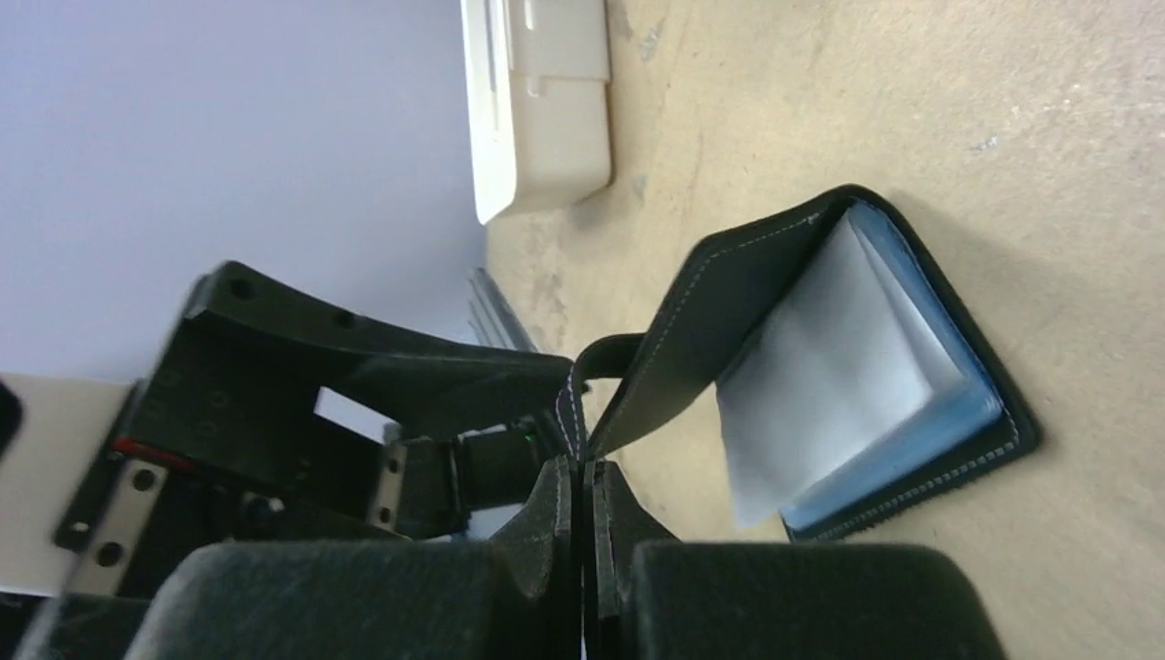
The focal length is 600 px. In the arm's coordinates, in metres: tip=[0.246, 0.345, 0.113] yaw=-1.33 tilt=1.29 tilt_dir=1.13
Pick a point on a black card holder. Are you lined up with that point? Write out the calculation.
Black card holder: at (742, 268)
Spot straight below the gripper: (824, 413)
Gap right in the picture ≈ 0.000 m
Gap up in the picture ≈ 0.042 m
Picture right, in the arm's axes = (cos(yaw), sin(yaw)) = (cos(-1.33), sin(-1.33)) = (0.238, -0.971)
Picture up, in the arm's axes = (-sin(yaw), cos(yaw)) = (0.971, 0.238)
Move = gap right · picture right + gap up · picture up = 0.000 · (0.238, -0.971) + 0.042 · (0.971, 0.238) = (0.041, 0.010) m
Target = tip + move = (0.246, 0.345) + (0.041, 0.010) = (0.287, 0.355) m
Length of the move = √(0.041² + 0.010²) = 0.042 m
Lined up (within 0.02 m)? 0.042 ≥ 0.02, so no
